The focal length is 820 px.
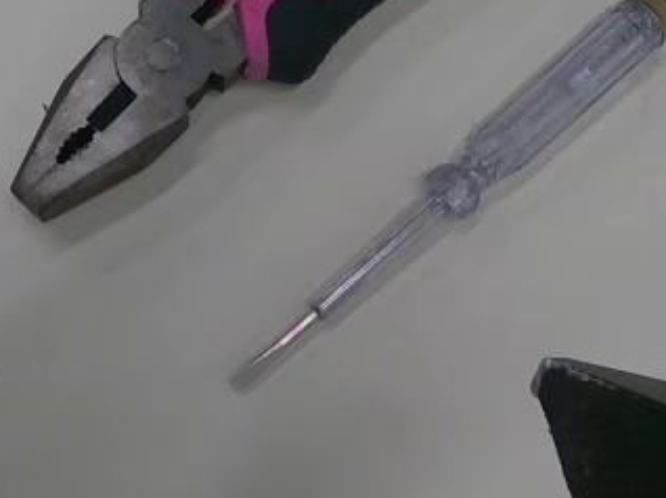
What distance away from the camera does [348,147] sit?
194 mm

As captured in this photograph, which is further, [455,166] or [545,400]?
[455,166]

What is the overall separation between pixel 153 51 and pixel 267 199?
0.041 m

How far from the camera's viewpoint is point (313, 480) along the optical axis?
176 millimetres

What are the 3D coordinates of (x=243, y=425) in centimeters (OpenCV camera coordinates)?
(-2.0, 3.9, 17.7)

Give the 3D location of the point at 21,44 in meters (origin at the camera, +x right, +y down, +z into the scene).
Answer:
(-0.071, -0.047, 0.184)

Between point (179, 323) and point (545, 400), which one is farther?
point (179, 323)

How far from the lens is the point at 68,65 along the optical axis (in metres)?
0.186

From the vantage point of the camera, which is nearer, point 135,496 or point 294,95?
point 135,496

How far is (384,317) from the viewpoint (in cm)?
18.7

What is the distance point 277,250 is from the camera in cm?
18.6

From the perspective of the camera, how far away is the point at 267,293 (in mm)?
183

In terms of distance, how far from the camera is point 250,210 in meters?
0.187

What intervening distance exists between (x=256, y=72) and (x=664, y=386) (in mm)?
124

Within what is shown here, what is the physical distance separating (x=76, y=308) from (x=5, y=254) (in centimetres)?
2.1

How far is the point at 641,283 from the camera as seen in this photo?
0.651ft

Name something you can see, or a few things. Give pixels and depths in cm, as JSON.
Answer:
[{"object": "pliers", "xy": [204, 44], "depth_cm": 18.2}]

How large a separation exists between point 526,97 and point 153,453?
0.115m
